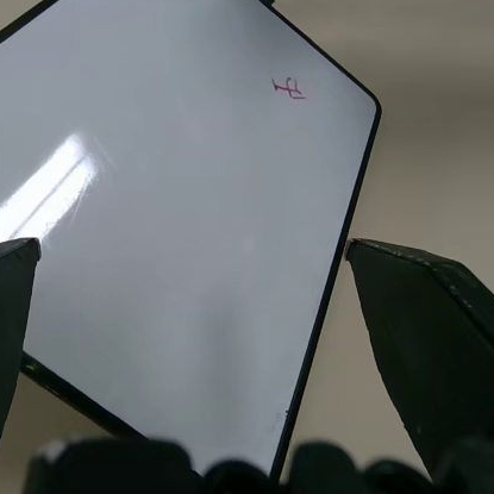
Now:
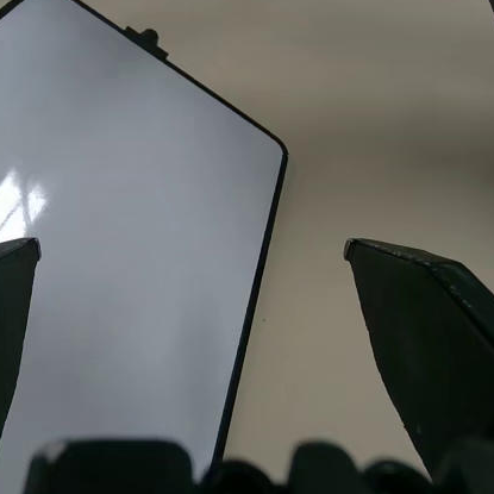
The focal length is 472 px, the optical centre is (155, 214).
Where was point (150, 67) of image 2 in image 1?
[255, 16]
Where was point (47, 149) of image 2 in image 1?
[163, 77]
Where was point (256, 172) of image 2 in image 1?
[350, 126]
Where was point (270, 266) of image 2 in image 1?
[359, 214]
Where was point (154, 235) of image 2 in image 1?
[256, 168]
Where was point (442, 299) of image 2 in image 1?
on the gripper
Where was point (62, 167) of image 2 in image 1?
[177, 95]
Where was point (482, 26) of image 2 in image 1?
out of view
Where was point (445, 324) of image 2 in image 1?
on the gripper
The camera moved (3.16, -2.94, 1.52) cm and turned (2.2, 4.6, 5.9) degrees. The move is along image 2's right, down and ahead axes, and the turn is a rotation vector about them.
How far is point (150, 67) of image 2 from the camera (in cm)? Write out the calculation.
Match in image 1: (255, 16)
Lens distortion: small
Without the rotation = (255, 16) rotated by (-2.2, -4.6, -5.9) degrees = (196, 32)
Shift in x = 196 − 150 = 46 px
Pixels from centre = 196 − 155 = 41 px
Depth = (focal length × move right − pixels from centre × move ahead) / shift = (472 × 3.16 − 41 × 1.52) / 46 = (1491.52 − 62.32) / 46 = 1429.2 / 46 = 31.1 cm
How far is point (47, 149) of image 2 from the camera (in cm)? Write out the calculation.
Match in image 1: (163, 77)
Lens distortion: small
Without the rotation = (163, 77) rotated by (-2.2, -4.6, -5.9) degrees = (112, 98)
Shift in x = 112 − 47 = 65 px
Pixels from centre = 112 − 155 = -43 px
Depth = (focal length × move right − pixels from centre × move ahead) / shift = (472 × 3.16 − (-43) × 1.52) / 65 = (1491.52 − (-65.36)) / 65 = 1556.88 / 65 = 24.0 cm
